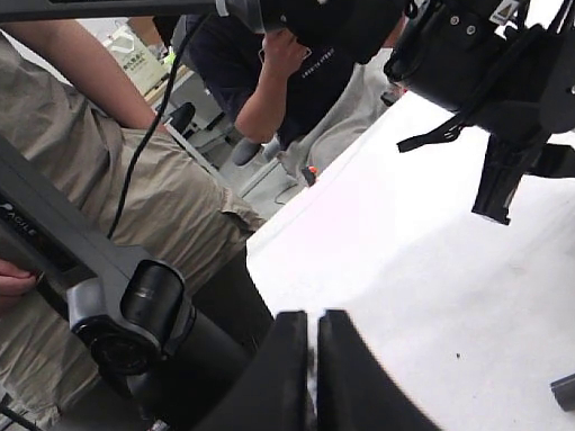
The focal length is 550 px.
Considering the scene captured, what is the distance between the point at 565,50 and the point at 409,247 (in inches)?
10.72

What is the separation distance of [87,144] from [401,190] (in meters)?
0.44

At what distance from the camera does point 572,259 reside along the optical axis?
1.283 ft

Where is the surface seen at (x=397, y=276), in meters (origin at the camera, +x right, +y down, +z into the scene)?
(0.102, 0.056, 0.510)

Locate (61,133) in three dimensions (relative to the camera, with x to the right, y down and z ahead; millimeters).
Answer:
(-296, -108, 740)

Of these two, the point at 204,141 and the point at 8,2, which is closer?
the point at 8,2

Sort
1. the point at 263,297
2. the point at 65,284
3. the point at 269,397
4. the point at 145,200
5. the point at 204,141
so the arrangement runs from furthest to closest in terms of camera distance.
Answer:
the point at 204,141, the point at 145,200, the point at 263,297, the point at 65,284, the point at 269,397

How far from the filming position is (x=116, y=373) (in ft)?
1.65

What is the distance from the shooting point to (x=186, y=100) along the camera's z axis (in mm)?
3649

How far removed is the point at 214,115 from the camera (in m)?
3.76

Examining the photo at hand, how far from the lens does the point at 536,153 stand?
315 mm

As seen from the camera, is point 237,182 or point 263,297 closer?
point 263,297

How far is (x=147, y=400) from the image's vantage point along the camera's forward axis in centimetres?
51.6

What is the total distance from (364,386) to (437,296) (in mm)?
391

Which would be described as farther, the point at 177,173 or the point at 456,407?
the point at 177,173

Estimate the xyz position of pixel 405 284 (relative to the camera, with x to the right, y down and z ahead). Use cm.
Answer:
(10.7, 6.2, 49.6)

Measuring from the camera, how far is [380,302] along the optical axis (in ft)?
1.65

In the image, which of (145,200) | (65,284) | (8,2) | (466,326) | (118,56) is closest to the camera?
(8,2)

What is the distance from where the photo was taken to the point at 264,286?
0.67 meters

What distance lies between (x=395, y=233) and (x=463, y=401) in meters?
0.21

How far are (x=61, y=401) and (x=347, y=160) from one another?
54.2 cm

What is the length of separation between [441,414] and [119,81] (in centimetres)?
66.4

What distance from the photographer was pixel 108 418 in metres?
0.71
